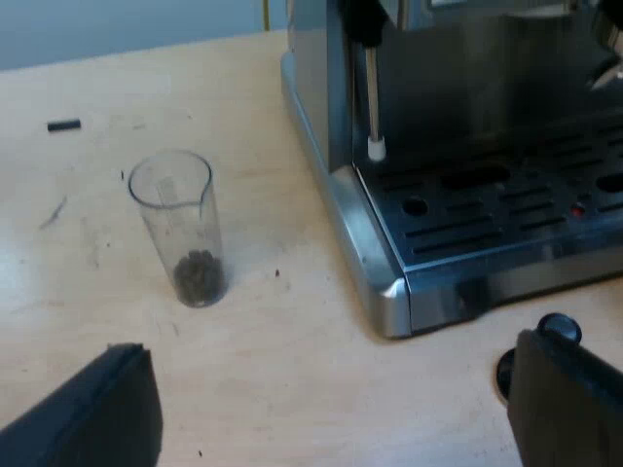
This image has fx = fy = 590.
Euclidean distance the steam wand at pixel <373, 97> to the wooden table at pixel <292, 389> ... 20 cm
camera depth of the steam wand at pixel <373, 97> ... 39 cm
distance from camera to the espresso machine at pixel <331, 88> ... 41 cm
